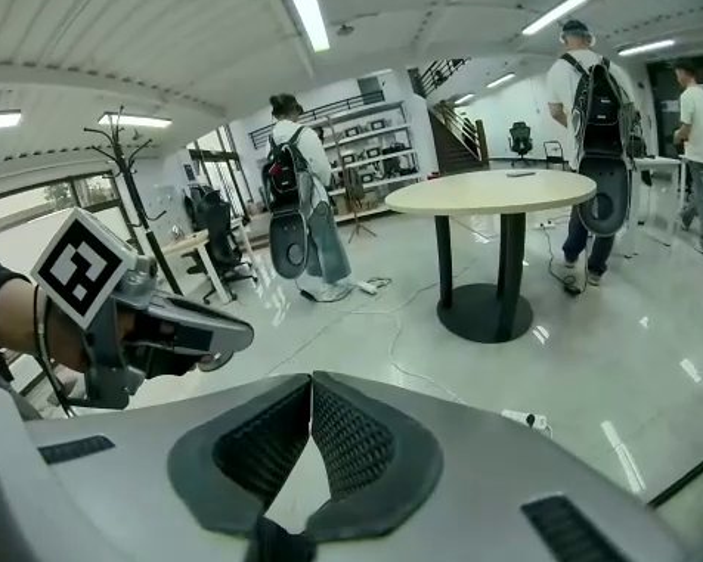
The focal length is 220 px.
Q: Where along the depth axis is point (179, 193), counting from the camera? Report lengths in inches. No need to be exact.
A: Point (179, 193) sits about 156 in away.
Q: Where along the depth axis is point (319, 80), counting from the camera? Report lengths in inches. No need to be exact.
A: Point (319, 80) sits about 124 in away.
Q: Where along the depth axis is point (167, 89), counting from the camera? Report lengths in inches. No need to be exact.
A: Point (167, 89) sits about 70 in away.
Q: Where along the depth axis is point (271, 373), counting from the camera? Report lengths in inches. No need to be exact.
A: Point (271, 373) sits about 48 in away.
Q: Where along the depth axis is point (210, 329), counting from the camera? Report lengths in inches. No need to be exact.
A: Point (210, 329) sits about 6 in away.
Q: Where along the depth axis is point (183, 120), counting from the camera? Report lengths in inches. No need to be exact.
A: Point (183, 120) sits about 107 in away.
